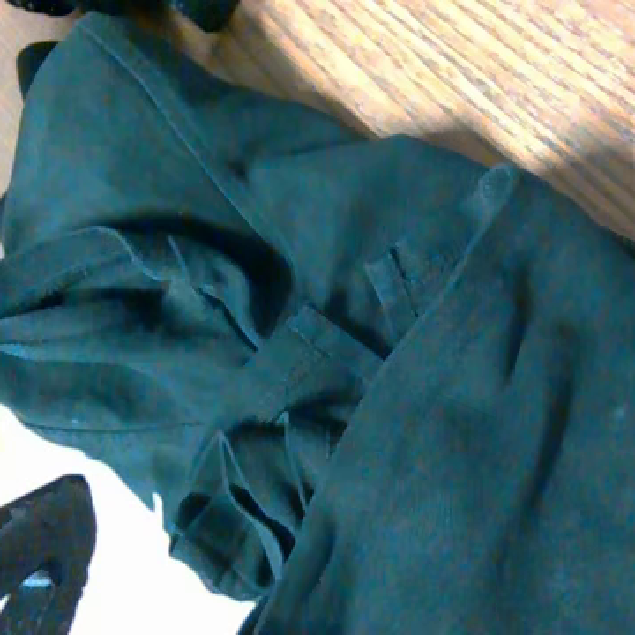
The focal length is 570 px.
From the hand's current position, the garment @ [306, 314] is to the left.
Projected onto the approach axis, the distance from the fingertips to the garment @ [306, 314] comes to 12.1 centimeters.
